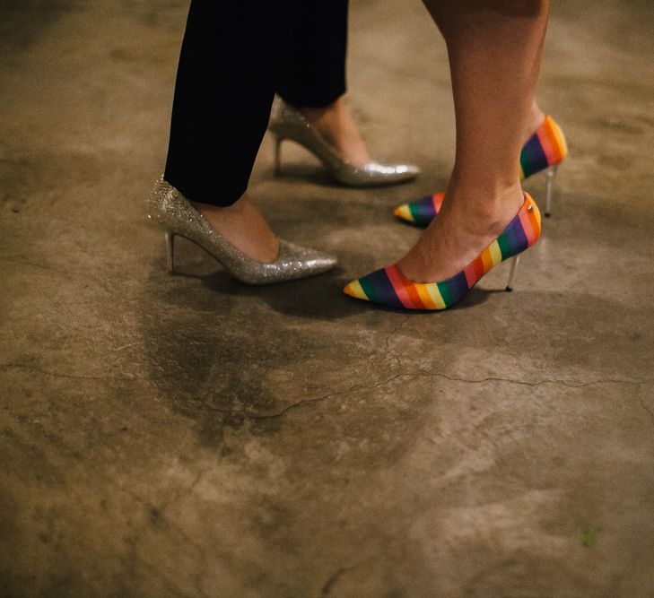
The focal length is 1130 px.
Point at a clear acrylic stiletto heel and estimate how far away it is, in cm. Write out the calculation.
Position in the image: (550, 188)
Endpoints: (547, 217), (553, 166)
Apparent size = sqrt((553 - 547)**2 + (217 - 166)**2) = 51 px
Real size ~ 6.9 cm
Depth = focal length * real size / apparent size = 1130 * 6.9 / 51 = 152.9 cm
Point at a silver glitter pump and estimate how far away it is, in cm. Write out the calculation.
Position in the image: (222, 248)
Endpoints: (148, 207), (327, 270)
Apparent size = sqrt((327 - 148)**2 + (270 - 207)**2) = 190 px
Real size ~ 22.8 cm
Depth = focal length * real size / apparent size = 1130 * 22.8 / 190 = 135.6 cm
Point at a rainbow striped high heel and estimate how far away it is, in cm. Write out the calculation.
Position in the image: (457, 284)
Endpoints: (353, 297), (540, 229)
Apparent size = sqrt((540 - 353)**2 + (297 - 229)**2) = 199 px
Real size ~ 23.5 cm
Depth = focal length * real size / apparent size = 1130 * 23.5 / 199 = 133.4 cm
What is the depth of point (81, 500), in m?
1.107
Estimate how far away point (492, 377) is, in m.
1.257
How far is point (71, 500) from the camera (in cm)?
110.6
